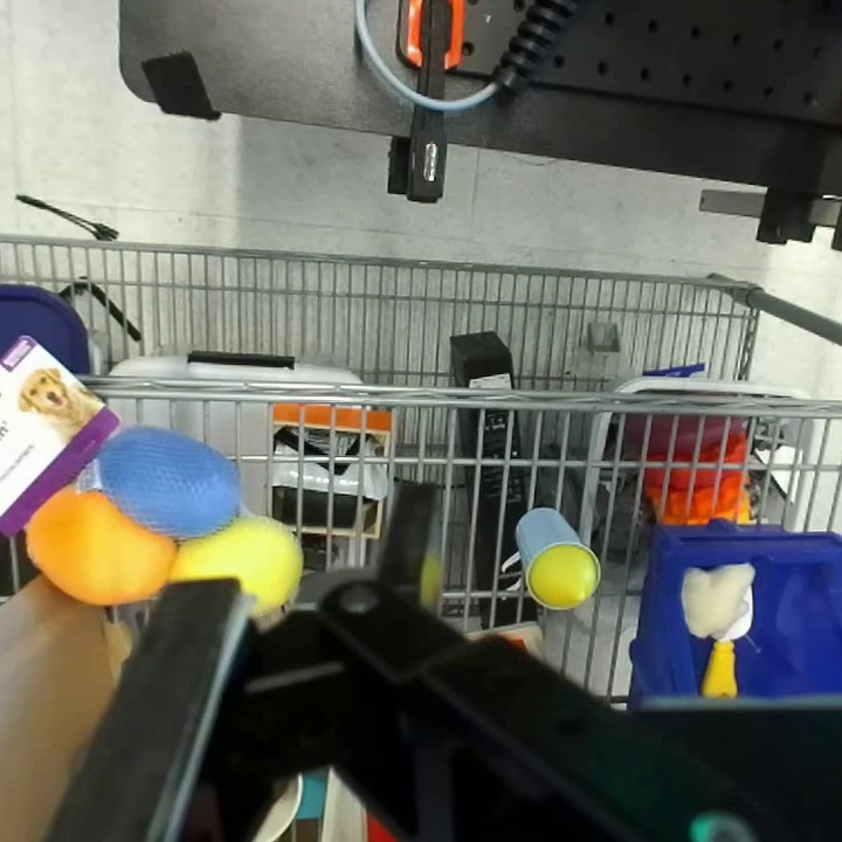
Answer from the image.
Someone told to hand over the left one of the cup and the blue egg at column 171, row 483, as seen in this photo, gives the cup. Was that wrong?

yes

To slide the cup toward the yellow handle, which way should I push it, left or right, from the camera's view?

right

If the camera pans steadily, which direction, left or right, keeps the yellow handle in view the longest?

right

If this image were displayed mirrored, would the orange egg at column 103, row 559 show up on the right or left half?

right

